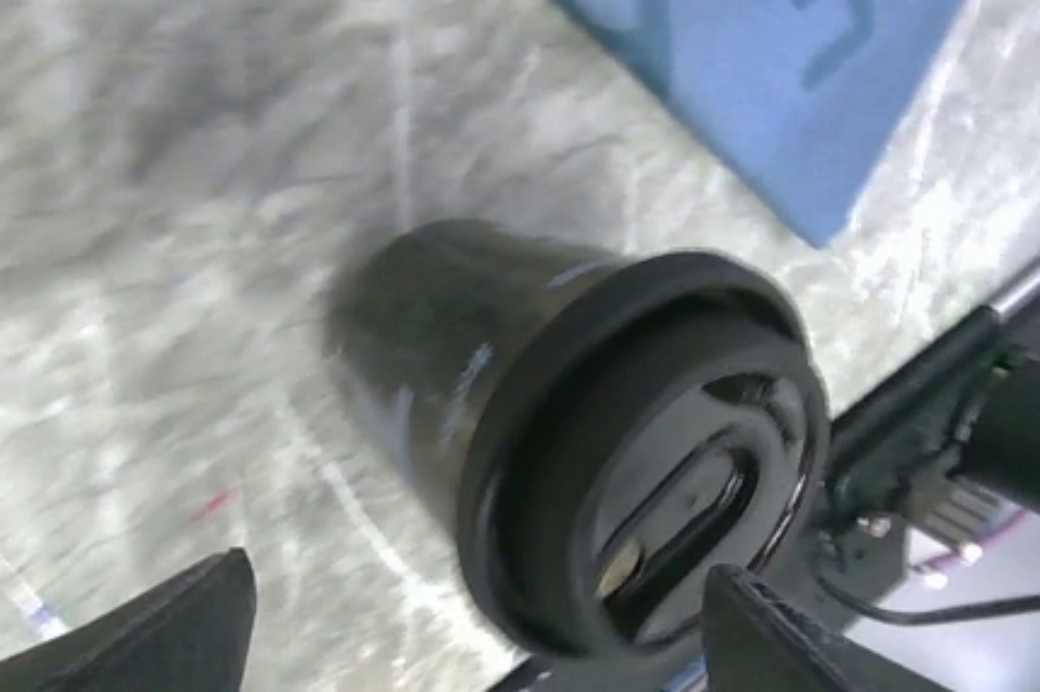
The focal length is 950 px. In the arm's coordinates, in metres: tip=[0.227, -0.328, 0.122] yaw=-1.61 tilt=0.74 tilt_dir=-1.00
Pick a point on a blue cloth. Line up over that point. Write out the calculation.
Blue cloth: at (782, 10)
Spot straight below the gripper: (218, 363)
Gap right in the picture ≈ 0.169 m
Gap up in the picture ≈ 0.077 m
Picture right, in the arm's axes = (cos(yaw), sin(yaw)) = (cos(-1.61), sin(-1.61)) = (-0.039, -0.999)
Picture up, in the arm's axes = (-sin(yaw), cos(yaw)) = (0.999, -0.039)
Move = gap right * picture right + gap up * picture up = 0.169 * (-0.039, -0.999) + 0.077 * (0.999, -0.039) = (0.070, -0.172) m
New position = tip + move = (0.227, -0.328) + (0.070, -0.172) = (0.297, -0.500) m
Distance to move = sqrt(0.070^2 + (-0.172)^2) = 0.186 m
Lined up before the move (within 0.02 m)? 0.186 >= 0.02, so no
